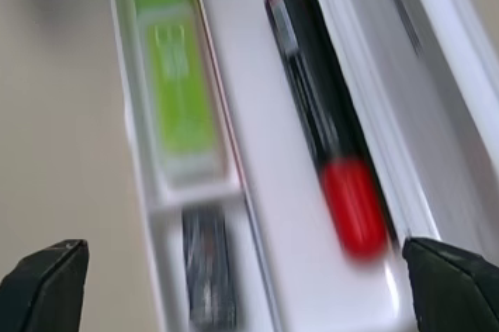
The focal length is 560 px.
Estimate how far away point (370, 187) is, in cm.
19.4
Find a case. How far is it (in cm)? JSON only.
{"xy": [288, 283], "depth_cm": 19.1}
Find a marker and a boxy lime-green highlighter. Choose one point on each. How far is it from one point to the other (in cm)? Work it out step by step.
Marker: at (322, 101), depth: about 20.7 cm
Boxy lime-green highlighter: at (182, 101), depth: about 21.6 cm
Gap in the image plane: about 5.3 cm
Depth gap = 21.6 - 20.7 = 0.9 cm
Distance = sqrt(gap in the image plane^2 + depth gap^2) = sqrt(5.3^2 + 0.9^2) = 5.4 cm
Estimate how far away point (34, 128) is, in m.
0.23
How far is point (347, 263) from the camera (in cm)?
19.2
